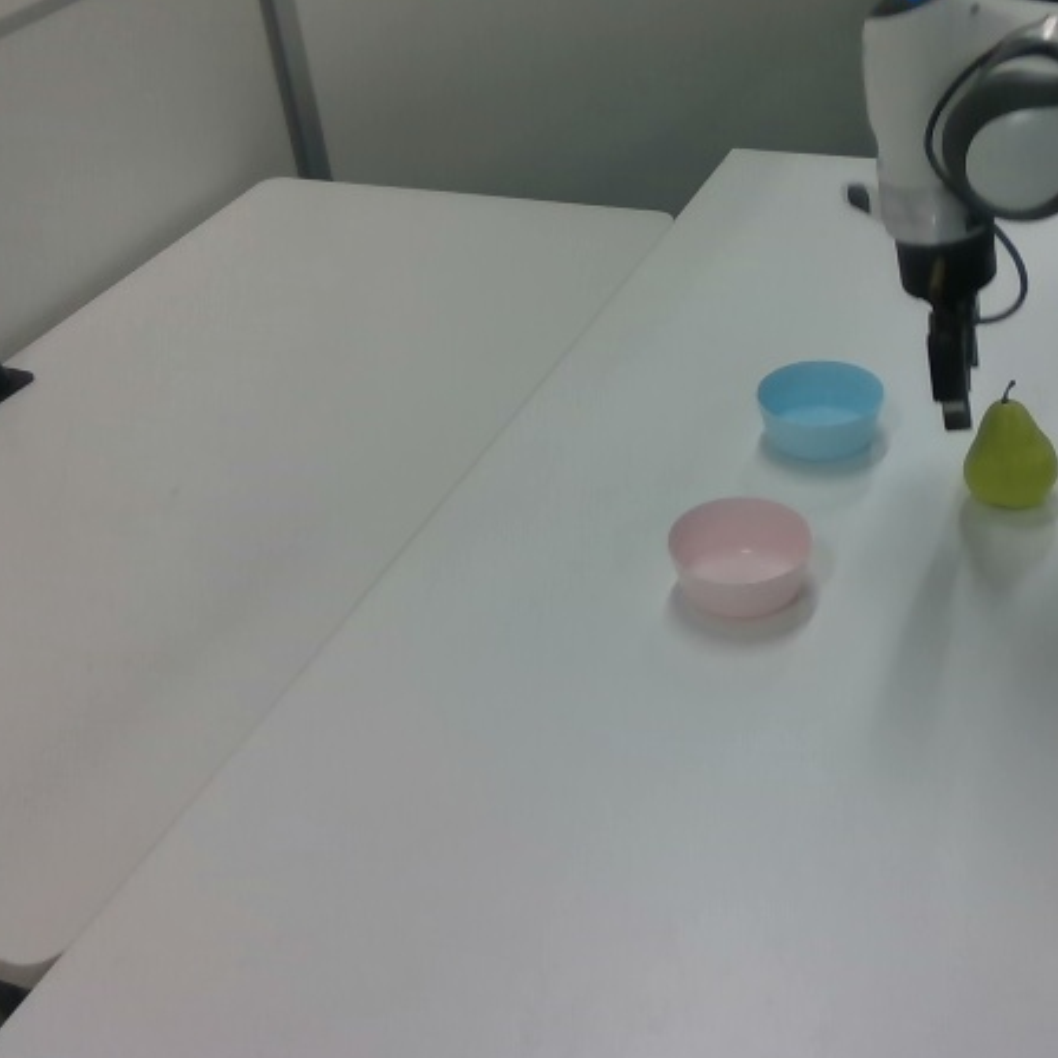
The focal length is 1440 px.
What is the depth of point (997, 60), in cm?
96.4
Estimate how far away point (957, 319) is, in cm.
112.2
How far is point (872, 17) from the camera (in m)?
1.007
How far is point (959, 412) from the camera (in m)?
1.156
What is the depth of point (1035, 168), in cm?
92.0
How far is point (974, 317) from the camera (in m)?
1.140
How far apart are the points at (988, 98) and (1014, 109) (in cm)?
2.0
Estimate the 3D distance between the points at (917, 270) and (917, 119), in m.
0.129
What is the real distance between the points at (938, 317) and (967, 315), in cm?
3.1
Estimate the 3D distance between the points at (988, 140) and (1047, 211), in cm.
6.7
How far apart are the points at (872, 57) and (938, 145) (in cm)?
7.8
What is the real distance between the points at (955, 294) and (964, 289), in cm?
0.8
